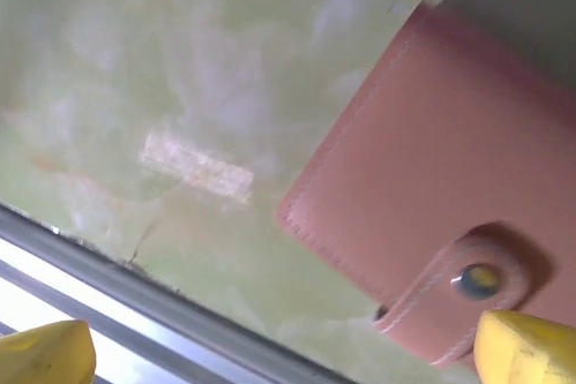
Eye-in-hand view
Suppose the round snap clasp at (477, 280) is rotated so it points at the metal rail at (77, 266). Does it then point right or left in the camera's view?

left

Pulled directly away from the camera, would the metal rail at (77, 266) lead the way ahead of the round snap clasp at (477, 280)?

yes

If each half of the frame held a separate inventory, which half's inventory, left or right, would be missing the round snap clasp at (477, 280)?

left

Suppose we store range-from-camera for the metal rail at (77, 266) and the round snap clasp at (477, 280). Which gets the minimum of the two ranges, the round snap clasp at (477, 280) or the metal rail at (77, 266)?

the round snap clasp

